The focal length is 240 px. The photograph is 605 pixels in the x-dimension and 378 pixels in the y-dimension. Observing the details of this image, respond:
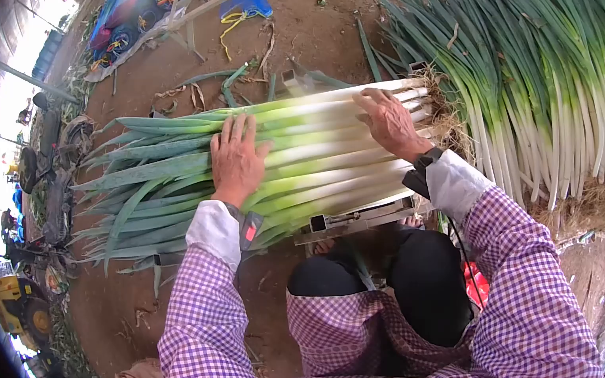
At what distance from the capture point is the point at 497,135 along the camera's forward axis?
0.556 metres

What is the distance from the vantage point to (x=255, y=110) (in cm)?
49.1

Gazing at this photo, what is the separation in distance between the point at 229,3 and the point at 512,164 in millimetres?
1474

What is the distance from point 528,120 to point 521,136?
0.251ft

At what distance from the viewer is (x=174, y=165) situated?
0.438 metres

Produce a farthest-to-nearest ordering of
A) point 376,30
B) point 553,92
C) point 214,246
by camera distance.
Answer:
point 376,30
point 553,92
point 214,246

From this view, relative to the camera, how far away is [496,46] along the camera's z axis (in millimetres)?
508

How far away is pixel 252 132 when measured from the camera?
1.443ft

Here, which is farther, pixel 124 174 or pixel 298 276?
pixel 124 174

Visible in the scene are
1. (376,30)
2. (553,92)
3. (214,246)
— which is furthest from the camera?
(376,30)

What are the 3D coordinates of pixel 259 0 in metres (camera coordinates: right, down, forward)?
(-0.252, -0.935, 0.942)

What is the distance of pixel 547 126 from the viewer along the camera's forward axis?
0.436 metres

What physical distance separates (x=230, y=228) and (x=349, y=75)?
76.9 centimetres

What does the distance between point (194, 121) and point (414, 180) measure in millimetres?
456

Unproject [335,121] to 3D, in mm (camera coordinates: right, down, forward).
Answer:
(65, -136, 472)

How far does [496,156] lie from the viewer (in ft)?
1.870

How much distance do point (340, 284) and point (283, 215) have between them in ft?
0.555

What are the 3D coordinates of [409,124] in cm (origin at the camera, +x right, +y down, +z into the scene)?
(18.6, -11.2, 38.8)

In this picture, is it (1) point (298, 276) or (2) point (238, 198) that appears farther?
(2) point (238, 198)

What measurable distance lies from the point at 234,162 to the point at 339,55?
2.461ft

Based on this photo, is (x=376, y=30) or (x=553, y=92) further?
(x=376, y=30)

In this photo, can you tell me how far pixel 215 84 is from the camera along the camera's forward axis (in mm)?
1030

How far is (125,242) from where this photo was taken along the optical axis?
0.474 meters
